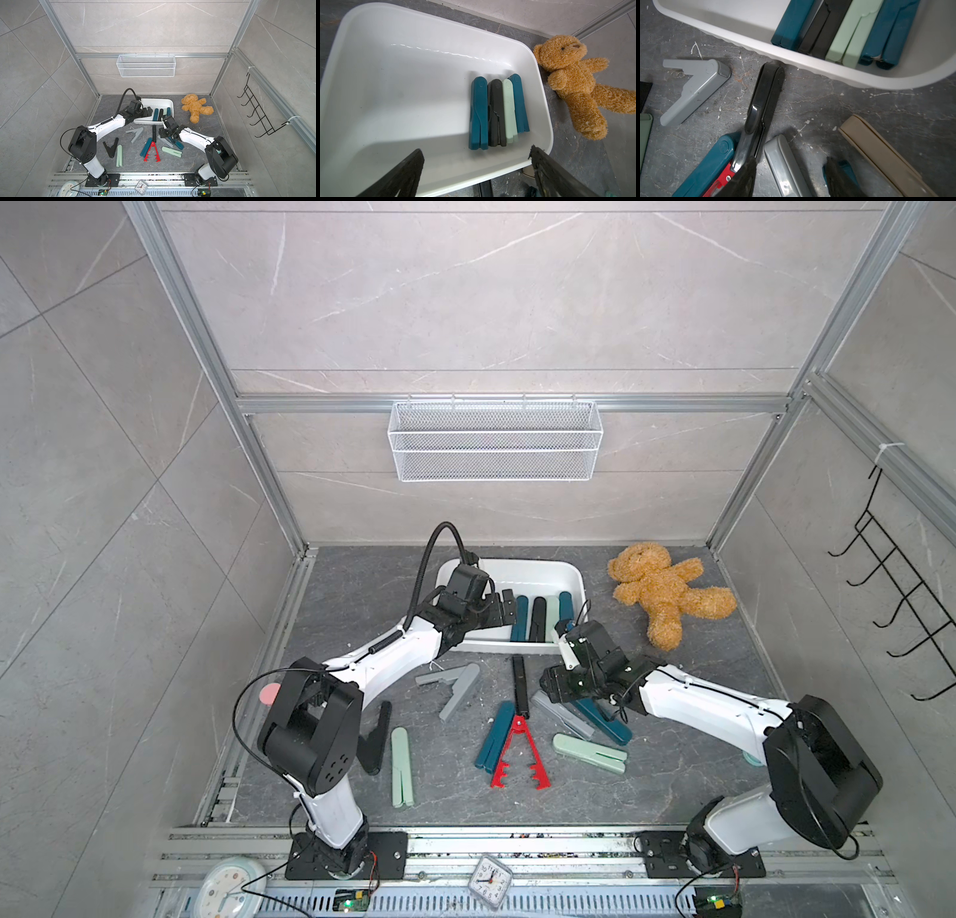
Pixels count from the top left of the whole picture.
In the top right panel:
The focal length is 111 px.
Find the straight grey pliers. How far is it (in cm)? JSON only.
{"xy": [782, 163], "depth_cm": 13.2}
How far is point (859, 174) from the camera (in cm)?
13.9
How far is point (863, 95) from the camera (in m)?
0.15
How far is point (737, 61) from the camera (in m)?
0.20
